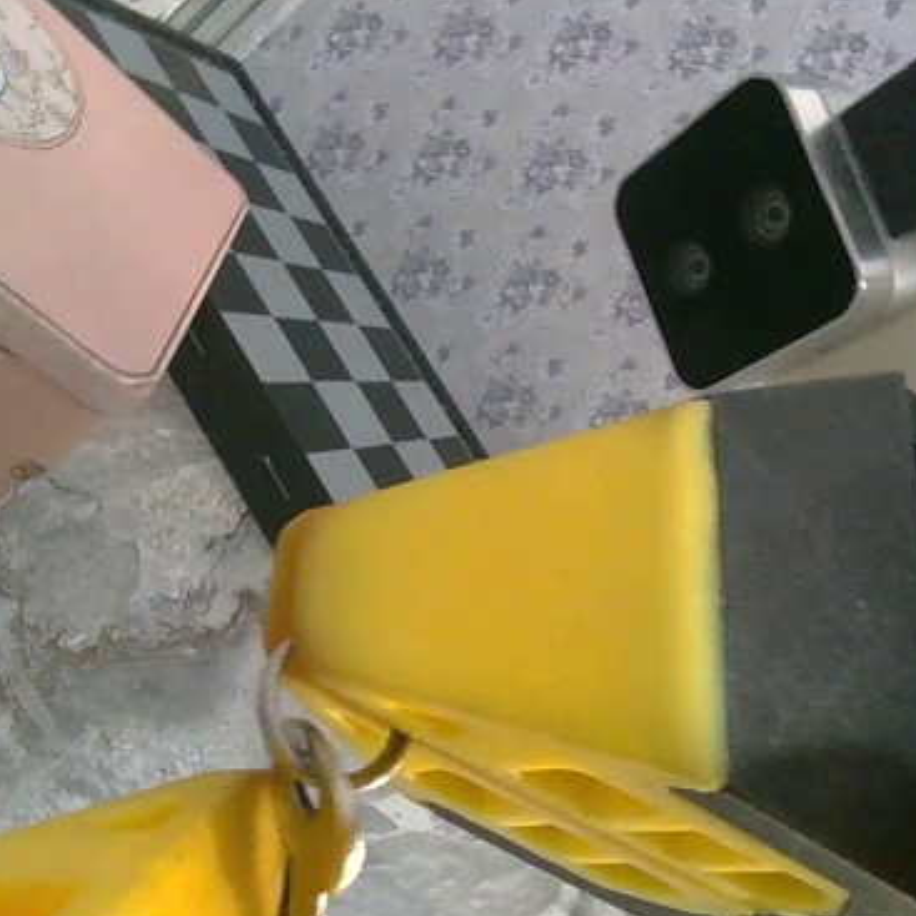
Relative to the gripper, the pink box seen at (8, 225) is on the left.
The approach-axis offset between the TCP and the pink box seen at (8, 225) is 22.6 cm.
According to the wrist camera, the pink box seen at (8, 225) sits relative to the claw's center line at 0.6 cm up.
